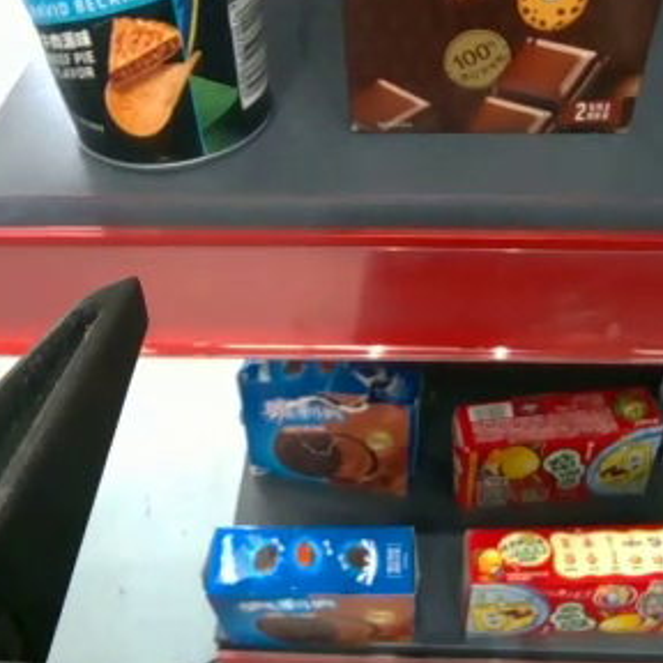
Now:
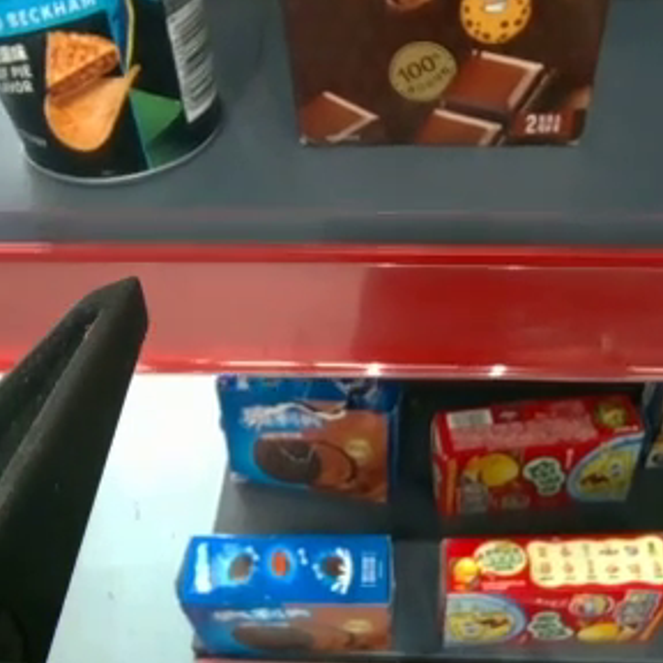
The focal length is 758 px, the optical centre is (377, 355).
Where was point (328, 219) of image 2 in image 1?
[384, 204]
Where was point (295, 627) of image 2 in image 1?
[320, 617]
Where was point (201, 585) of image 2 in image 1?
[227, 576]
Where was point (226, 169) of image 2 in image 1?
[281, 155]
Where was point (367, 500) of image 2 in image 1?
[387, 493]
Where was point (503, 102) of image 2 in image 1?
[554, 89]
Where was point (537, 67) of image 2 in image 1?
[590, 55]
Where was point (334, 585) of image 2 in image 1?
[360, 576]
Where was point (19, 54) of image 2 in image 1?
[83, 39]
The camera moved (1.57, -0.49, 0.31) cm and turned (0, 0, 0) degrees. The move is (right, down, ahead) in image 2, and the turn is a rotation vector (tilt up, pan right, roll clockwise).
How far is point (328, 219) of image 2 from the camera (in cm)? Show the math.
Match in image 1: (384, 204)
Lens distortion: small
Without the rotation = (384, 204) rotated by (0, 0, 0) degrees = (384, 204)
Disparity in x = 384 - 328 = 56 px
Pixels from centre = 384 - 377 = 7 px
Depth = (focal length * move right - pixels from centre * move ahead) / disparity = (758 * 1.57 - 7 * 0.31) / 56 = (1190.06 - 2.17) / 56 = 1187.89 / 56 = 21.2 cm
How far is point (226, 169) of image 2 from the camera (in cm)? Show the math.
Match in image 1: (281, 155)
Lens distortion: small
Without the rotation = (281, 155) rotated by (0, 0, 0) degrees = (281, 155)
Disparity in x = 281 - 226 = 55 px
Pixels from centre = 281 - 377 = -96 px
Depth = (focal length * move right - pixels from centre * move ahead) / disparity = (758 * 1.57 - (-96) * 0.31) / 55 = (1190.06 - (-29.76)) / 55 = 1219.82 / 55 = 22.2 cm
